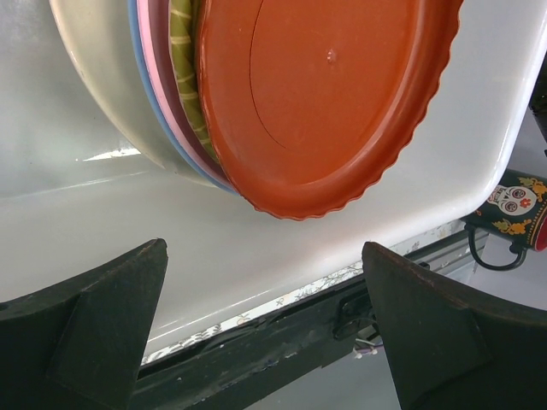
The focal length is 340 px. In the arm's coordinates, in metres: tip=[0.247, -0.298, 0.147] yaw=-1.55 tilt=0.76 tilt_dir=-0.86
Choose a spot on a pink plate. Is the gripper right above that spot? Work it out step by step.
Pink plate: pixel (155, 32)
Going straight down, the gripper lands at: (168, 179)
Gap right in the image ≈ -0.028 m
Gap up in the image ≈ 0.087 m
Image right, in the arm's axes = (cos(yaw), sin(yaw)) = (cos(-1.55), sin(-1.55)) = (0.021, -1.000)
Image up, in the arm's axes = (-sin(yaw), cos(yaw)) = (1.000, 0.021)
Move = gap right · image right + gap up · image up = -0.028 · (0.021, -1.000) + 0.087 · (1.000, 0.021) = (0.086, 0.030) m
New position = tip + move = (0.247, -0.298) + (0.086, 0.030) = (0.333, -0.268) m
Length of the move = √(0.086² + 0.030²) = 0.091 m
Lined up (within 0.02 m)? 0.091 ≥ 0.02, so no
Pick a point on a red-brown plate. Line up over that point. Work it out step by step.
Red-brown plate: pixel (318, 89)
Going straight down, the gripper lands at: (168, 179)
Gap right in the image ≈ 0.058 m
Gap up in the image ≈ 0.063 m
Image right, in the arm's axes = (cos(yaw), sin(yaw)) = (cos(-1.55), sin(-1.55)) = (0.021, -1.000)
Image up, in the arm's axes = (-sin(yaw), cos(yaw)) = (1.000, 0.021)
Move = gap right · image right + gap up · image up = 0.058 · (0.021, -1.000) + 0.063 · (1.000, 0.021) = (0.064, -0.057) m
New position = tip + move = (0.247, -0.298) + (0.064, -0.057) = (0.311, -0.355) m
Length of the move = √(0.064² + (-0.057)²) = 0.086 m
Lined up already (within 0.02 m)? 0.086 ≥ 0.02, so no
